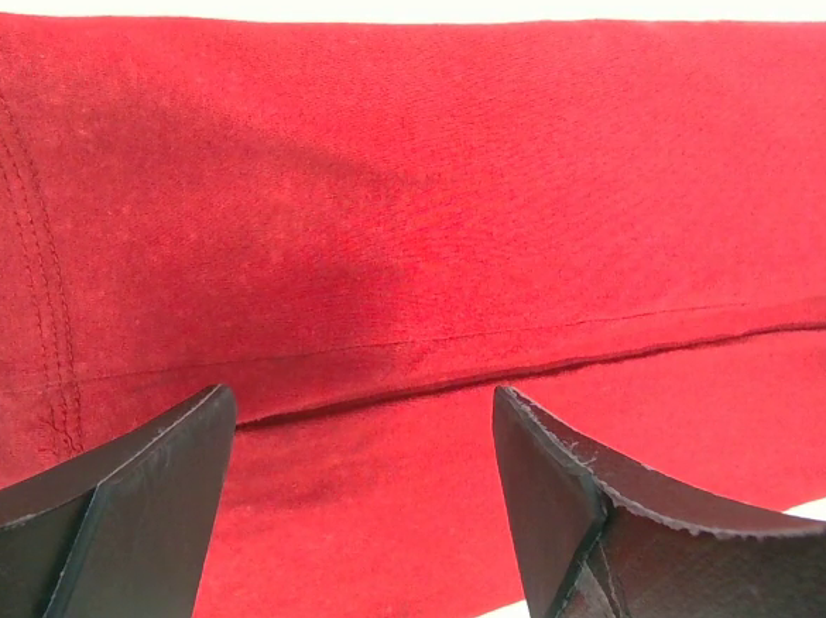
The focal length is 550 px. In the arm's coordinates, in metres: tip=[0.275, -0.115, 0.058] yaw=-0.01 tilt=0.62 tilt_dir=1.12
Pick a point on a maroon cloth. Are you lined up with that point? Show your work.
Maroon cloth: at (359, 225)
Going straight down, the gripper lands at: (334, 351)
Error right in the picture ≈ 0.010 m
Error up in the picture ≈ 0.041 m
Picture right, in the arm's axes = (cos(yaw), sin(yaw)) = (cos(-0.01), sin(-0.01)) = (1.000, -0.010)
Picture up, in the arm's axes = (-sin(yaw), cos(yaw)) = (0.010, 1.000)
Move = error right * picture right + error up * picture up = 0.010 * (1.000, -0.010) + 0.041 * (0.010, 1.000) = (0.010, 0.041) m
Target = tip + move = (0.275, -0.115) + (0.010, 0.041) = (0.285, -0.074) m
Length of the move = sqrt(0.010^2 + 0.041^2) = 0.042 m
Lined up (within 0.02 m)? 0.042 >= 0.02, so no
